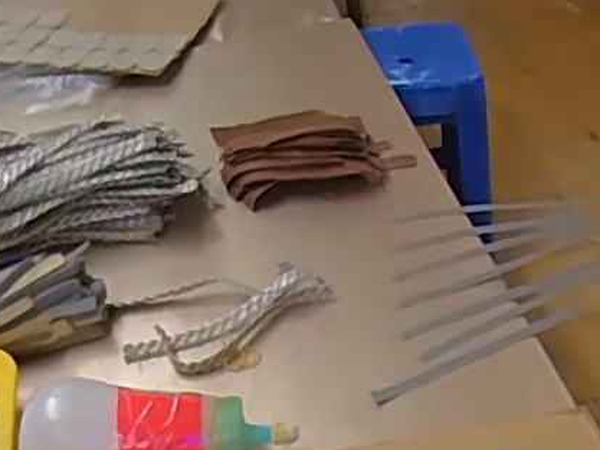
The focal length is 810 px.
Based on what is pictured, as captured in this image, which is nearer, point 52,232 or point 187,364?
point 187,364

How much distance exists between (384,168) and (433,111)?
724mm

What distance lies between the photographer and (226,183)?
2.384 feet

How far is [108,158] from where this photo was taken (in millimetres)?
657

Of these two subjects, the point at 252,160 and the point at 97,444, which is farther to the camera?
the point at 252,160

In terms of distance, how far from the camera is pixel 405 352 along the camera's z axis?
56.6 centimetres

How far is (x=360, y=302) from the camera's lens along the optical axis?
60.6 centimetres

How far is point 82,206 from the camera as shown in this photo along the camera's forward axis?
662 millimetres

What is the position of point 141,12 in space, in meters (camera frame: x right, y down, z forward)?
(-0.222, -0.299, 1.151)

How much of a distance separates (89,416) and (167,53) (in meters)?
0.549

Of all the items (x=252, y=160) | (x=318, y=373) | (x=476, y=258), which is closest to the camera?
(x=318, y=373)

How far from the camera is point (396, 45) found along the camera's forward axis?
150.0 centimetres

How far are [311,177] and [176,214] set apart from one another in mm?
121

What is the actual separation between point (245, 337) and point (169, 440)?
12.9 cm

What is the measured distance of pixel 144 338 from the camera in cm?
58.8

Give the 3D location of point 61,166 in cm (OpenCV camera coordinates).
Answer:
(-19.0, -4.7, 65.4)

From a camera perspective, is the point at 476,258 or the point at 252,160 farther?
the point at 252,160

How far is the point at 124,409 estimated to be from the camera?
1.557 feet

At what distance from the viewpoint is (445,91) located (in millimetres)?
1384

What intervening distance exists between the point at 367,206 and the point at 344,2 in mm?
1979

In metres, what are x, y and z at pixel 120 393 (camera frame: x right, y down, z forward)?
(-0.105, 0.098, 0.476)

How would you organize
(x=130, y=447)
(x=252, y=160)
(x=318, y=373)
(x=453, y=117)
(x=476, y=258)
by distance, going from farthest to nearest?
(x=453, y=117) > (x=252, y=160) > (x=476, y=258) > (x=318, y=373) > (x=130, y=447)
